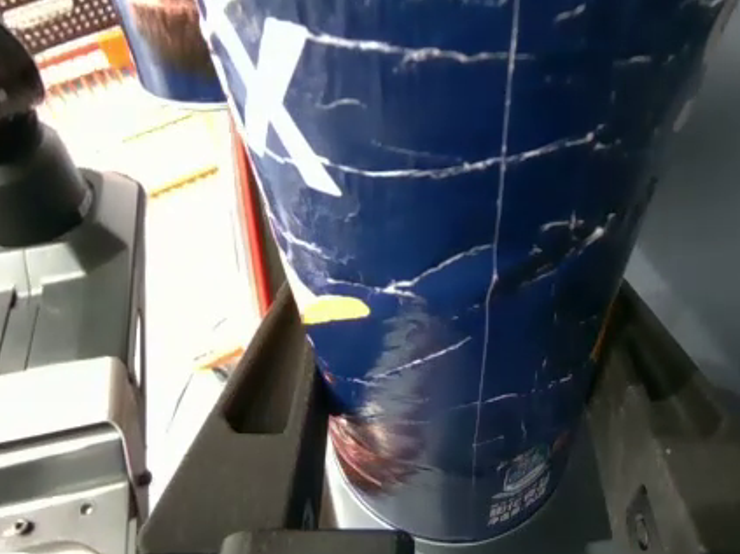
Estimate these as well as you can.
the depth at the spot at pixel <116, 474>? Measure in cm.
Maybe 36.4 centimeters.
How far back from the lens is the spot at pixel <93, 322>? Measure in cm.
Its depth is about 41.4 centimeters.
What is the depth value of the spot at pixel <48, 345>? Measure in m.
Maybe 0.401 meters.
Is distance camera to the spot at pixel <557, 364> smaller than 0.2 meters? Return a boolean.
true
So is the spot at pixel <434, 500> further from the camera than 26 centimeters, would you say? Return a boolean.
false
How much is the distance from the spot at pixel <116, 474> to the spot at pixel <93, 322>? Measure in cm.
Around 10.9 centimeters.
